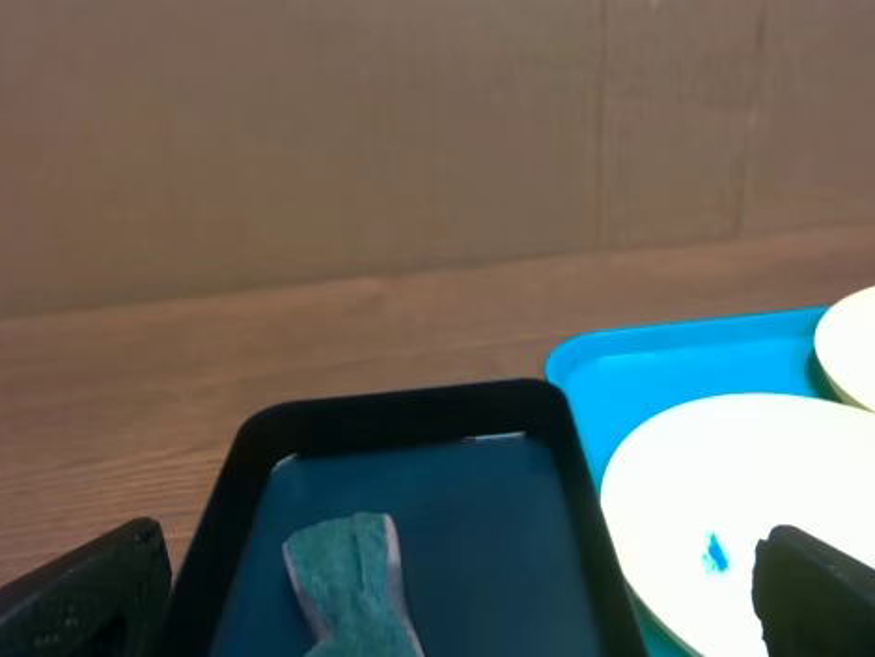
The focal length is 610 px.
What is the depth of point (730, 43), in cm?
53.9
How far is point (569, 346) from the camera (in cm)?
44.3
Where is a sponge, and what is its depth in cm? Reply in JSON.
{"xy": [342, 559], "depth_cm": 27.2}
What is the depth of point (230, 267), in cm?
62.5
